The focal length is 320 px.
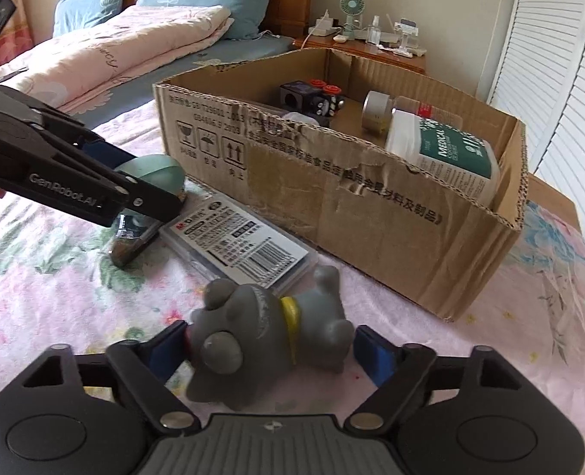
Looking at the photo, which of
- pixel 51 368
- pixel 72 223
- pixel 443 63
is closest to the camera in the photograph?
pixel 51 368

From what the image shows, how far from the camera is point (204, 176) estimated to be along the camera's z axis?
0.759 feet

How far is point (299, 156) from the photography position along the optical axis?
0.547 ft

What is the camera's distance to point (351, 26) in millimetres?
1073

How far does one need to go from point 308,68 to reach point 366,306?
29.6cm

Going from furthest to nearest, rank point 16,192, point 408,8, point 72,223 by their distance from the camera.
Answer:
point 408,8, point 72,223, point 16,192

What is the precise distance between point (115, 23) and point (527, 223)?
4.365 ft

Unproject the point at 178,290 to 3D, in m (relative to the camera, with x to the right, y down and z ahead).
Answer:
(-0.065, 0.030, 0.174)

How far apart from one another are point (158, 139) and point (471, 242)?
0.294 metres

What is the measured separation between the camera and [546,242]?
0.763 feet

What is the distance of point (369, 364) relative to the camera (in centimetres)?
11.5

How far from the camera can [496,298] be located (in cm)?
18.6

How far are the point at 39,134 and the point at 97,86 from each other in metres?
0.699

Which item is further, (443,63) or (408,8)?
(443,63)

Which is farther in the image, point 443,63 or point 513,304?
point 443,63

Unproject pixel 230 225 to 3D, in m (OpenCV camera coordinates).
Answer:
(-0.039, -0.008, 0.200)

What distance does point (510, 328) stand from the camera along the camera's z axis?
0.550 feet

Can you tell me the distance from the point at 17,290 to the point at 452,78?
1589 mm

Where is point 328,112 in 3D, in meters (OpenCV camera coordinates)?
(0.037, -0.125, 0.305)

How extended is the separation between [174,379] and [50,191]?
101mm

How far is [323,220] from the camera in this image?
0.182 m

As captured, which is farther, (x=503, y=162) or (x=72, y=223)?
(x=503, y=162)

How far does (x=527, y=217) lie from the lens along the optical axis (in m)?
0.255
